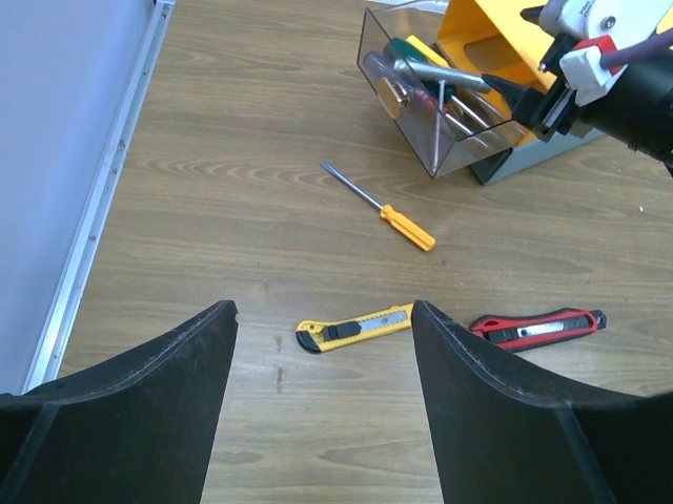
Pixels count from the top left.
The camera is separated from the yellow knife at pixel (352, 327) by 0.398 metres.
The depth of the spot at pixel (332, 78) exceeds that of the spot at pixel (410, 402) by 0.137 metres.
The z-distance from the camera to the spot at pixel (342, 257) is 0.437 metres.
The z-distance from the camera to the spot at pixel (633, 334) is 0.446 metres.
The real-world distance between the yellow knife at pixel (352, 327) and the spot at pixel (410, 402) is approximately 0.090 metres.
